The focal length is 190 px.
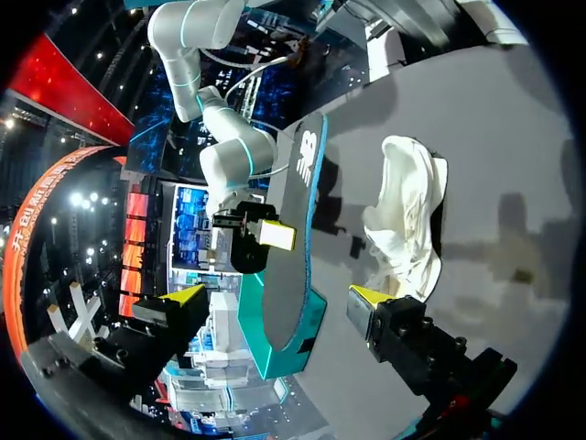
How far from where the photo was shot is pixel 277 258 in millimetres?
215

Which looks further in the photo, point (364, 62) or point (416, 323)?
point (364, 62)

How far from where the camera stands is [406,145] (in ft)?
0.708

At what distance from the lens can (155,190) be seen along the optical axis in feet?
15.186

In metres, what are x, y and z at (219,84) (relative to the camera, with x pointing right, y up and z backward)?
(-0.843, 1.695, -1.909)

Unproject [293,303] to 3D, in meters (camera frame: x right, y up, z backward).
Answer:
(0.007, -0.080, -0.172)

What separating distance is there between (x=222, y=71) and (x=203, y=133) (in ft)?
3.045

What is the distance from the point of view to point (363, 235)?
0.408 meters

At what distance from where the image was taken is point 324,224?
0.543m

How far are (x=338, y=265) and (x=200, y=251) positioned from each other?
218.67 inches

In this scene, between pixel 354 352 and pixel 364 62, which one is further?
pixel 364 62

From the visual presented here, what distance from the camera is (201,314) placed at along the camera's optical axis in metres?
0.089

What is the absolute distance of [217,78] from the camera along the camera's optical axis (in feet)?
6.179

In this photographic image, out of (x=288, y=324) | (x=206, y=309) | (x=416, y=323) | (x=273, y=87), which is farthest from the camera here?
(x=273, y=87)

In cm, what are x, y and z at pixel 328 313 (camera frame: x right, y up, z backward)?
(11.3, -25.3, -46.8)

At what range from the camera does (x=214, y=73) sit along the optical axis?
1859 mm

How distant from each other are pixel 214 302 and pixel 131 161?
14.323 ft

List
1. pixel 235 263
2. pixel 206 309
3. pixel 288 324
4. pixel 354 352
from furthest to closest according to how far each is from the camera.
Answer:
pixel 354 352, pixel 235 263, pixel 288 324, pixel 206 309

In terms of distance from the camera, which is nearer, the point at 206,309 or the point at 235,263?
the point at 206,309

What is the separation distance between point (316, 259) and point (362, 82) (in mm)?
1748

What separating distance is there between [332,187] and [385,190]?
261 mm

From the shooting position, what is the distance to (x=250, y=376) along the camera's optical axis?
3.525 metres

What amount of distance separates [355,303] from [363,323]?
13 mm
